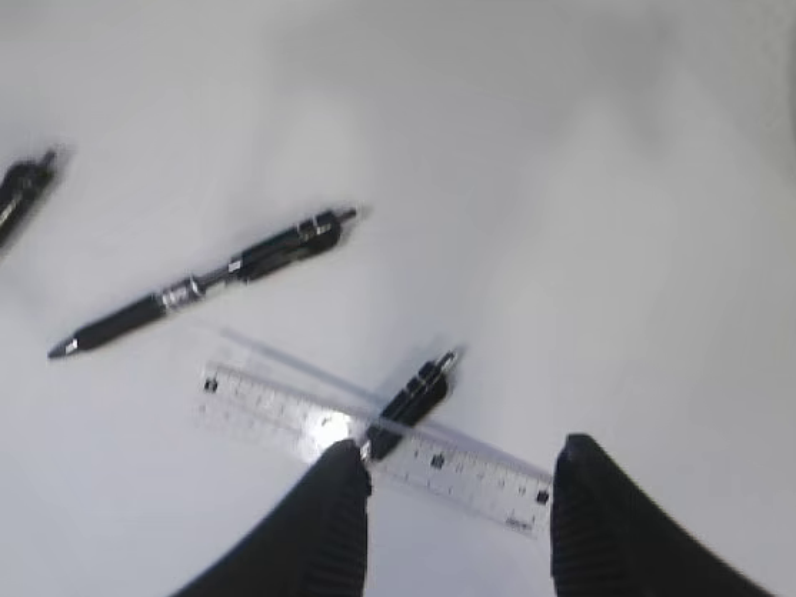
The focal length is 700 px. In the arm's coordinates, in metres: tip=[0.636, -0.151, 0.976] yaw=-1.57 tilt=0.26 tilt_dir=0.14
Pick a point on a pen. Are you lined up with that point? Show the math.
Pen: at (316, 236)
Going straight down, the gripper lands at: (460, 295)
Error right in the picture ≈ -0.060 m
Error up in the picture ≈ 0.026 m
Picture right, in the arm's axes = (cos(yaw), sin(yaw)) = (cos(-1.57), sin(-1.57)) = (0.001, -1.000)
Picture up, in the arm's axes = (-sin(yaw), cos(yaw)) = (1.000, 0.001)
Move = error right × picture right + error up × picture up = -0.060 × (0.001, -1.000) + 0.026 × (1.000, 0.001) = (0.026, 0.060) m
New position = tip + move = (0.636, -0.151) + (0.026, 0.060) = (0.662, -0.091) m
Distance to move = √(0.026² + 0.060²) = 0.065 m
Lined up (within 0.02 m)? 0.065 ≥ 0.02, so no
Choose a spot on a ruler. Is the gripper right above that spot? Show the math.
Ruler: at (262, 412)
Going straight down, the gripper lands at: (460, 295)
Error right in the picture ≈ -0.082 m
Error up in the picture ≈ -0.047 m
Picture right, in the arm's axes = (cos(yaw), sin(yaw)) = (cos(-1.57), sin(-1.57)) = (0.001, -1.000)
Picture up, in the arm's axes = (-sin(yaw), cos(yaw)) = (1.000, 0.001)
Move = error right × picture right + error up × picture up = -0.082 × (0.001, -1.000) + (-0.047) × (1.000, 0.001) = (-0.047, 0.082) m
New position = tip + move = (0.636, -0.151) + (-0.047, 0.082) = (0.589, -0.069) m
Distance to move = √((-0.047)² + 0.082²) = 0.095 m
Lined up (within 0.02 m)? 0.095 ≥ 0.02, so no
